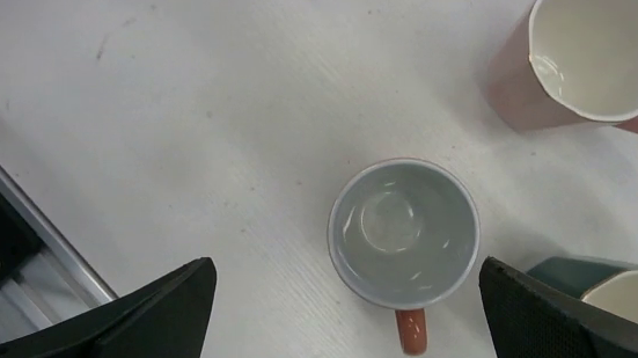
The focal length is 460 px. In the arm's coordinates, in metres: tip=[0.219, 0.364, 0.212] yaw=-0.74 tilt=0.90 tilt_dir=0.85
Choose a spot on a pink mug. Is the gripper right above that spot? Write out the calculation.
Pink mug: at (598, 51)
Where the gripper would land: (354, 234)
Offset right in the picture ≈ 0.145 m
Offset up in the picture ≈ 0.111 m
Picture right, in the arm's axes = (cos(yaw), sin(yaw)) = (cos(-0.74), sin(-0.74)) = (0.738, -0.674)
Picture up, in the arm's axes = (-sin(yaw), cos(yaw)) = (0.674, 0.738)
Move = offset right · picture right + offset up · picture up = 0.145 · (0.738, -0.674) + 0.111 · (0.674, 0.738) = (0.182, -0.016) m
Goal = tip + move = (0.219, 0.364) + (0.182, -0.016) = (0.401, 0.348) m
Distance to move = √(0.182² + (-0.016)²) = 0.183 m
Lined up (within 0.02 m)? 0.183 ≥ 0.02, so no
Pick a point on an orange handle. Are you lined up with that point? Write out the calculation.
Orange handle: at (412, 321)
Where the gripper would land: (354, 234)
Offset right in the picture ≈ 0.035 m
Offset up in the picture ≈ -0.048 m
Picture right, in the arm's axes = (cos(yaw), sin(yaw)) = (cos(-0.74), sin(-0.74)) = (0.738, -0.674)
Picture up, in the arm's axes = (-sin(yaw), cos(yaw)) = (0.674, 0.738)
Move = offset right · picture right + offset up · picture up = 0.035 · (0.738, -0.674) + (-0.048) · (0.674, 0.738) = (-0.007, -0.059) m
Goal = tip + move = (0.219, 0.364) + (-0.007, -0.059) = (0.212, 0.305) m
Distance to move = √((-0.007)² + (-0.059)²) = 0.059 m
Lined up (within 0.02 m)? 0.059 ≥ 0.02, so no
